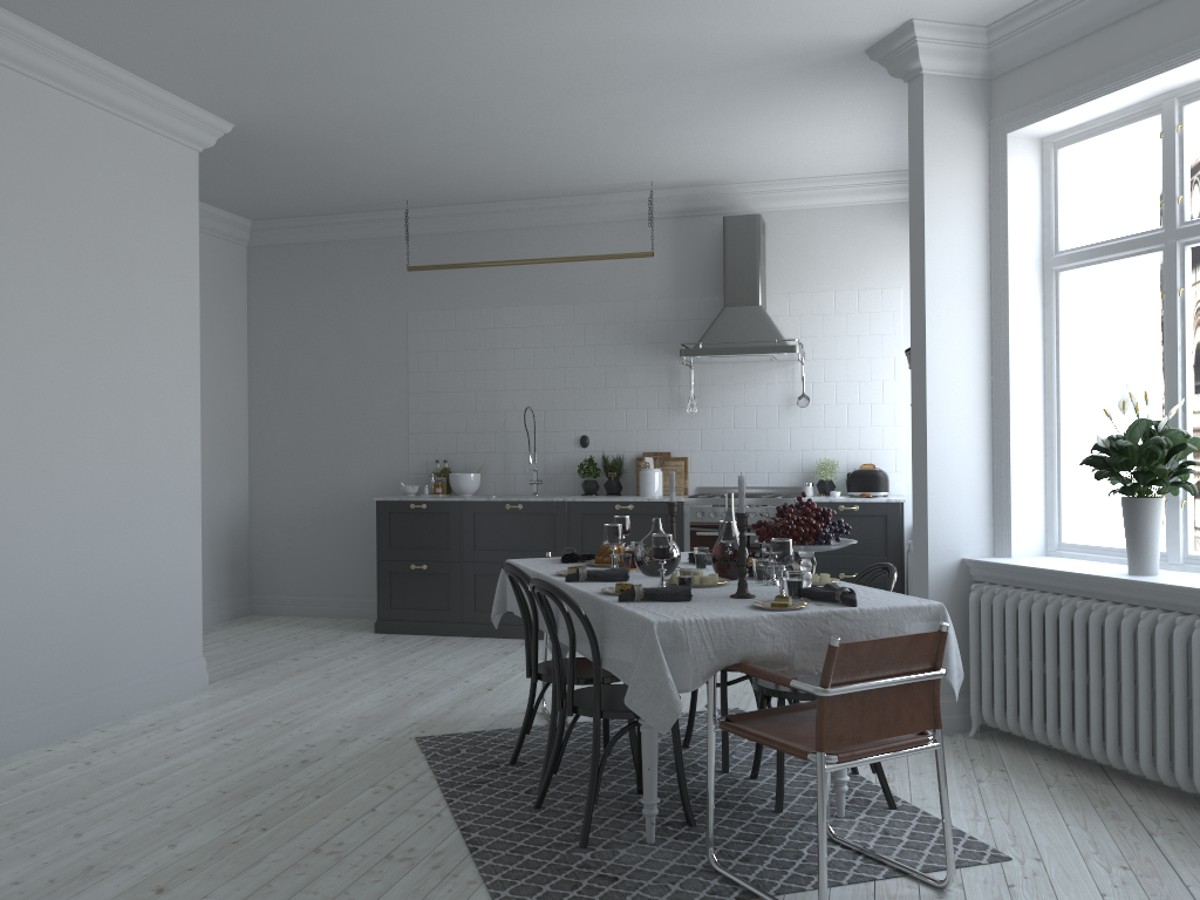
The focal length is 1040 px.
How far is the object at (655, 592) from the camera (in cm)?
360.3
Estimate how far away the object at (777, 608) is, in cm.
343.0
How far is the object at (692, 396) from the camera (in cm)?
780.2
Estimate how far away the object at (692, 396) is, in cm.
783.4
